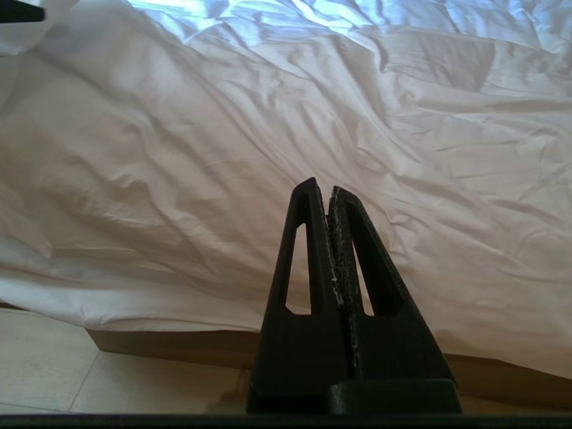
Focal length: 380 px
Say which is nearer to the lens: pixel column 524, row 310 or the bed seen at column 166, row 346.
pixel column 524, row 310

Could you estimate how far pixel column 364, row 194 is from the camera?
about 39.7 centimeters

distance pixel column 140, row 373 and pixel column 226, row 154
about 62.6 centimeters

